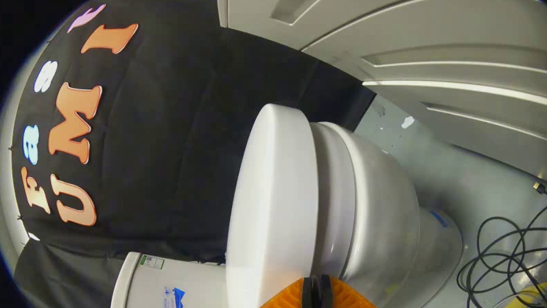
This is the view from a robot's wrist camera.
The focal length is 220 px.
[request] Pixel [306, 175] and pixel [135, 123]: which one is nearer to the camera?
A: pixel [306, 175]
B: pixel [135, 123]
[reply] A
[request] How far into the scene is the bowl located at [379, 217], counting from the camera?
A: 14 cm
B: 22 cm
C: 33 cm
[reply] A
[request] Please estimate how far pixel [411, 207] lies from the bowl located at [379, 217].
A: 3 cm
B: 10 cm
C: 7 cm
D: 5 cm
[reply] D
